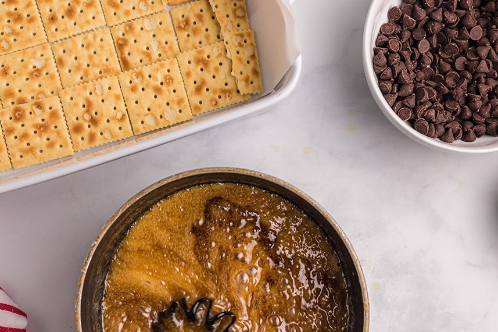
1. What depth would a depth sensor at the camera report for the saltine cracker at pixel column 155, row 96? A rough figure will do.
0.63 metres
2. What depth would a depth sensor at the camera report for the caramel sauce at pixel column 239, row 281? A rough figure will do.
0.55 metres
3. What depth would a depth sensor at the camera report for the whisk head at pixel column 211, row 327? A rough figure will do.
0.55 metres
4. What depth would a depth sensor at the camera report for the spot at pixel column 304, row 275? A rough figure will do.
0.55 metres
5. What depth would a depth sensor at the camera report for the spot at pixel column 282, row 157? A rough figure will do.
0.63 metres
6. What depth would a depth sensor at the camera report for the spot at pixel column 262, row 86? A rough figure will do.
0.62 metres
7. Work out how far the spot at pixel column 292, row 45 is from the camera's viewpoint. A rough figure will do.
0.56 metres
